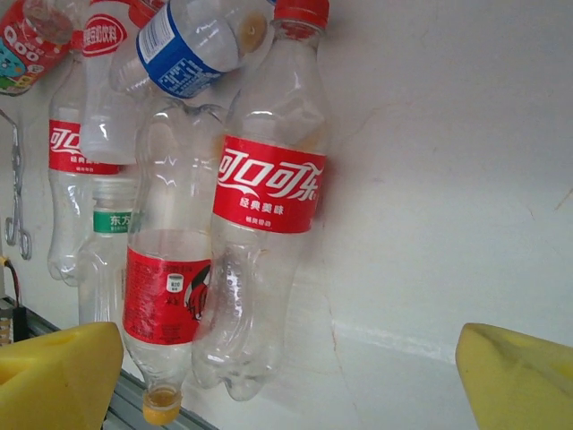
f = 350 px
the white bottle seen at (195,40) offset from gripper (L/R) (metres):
left: 0.06
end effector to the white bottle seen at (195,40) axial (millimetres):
173
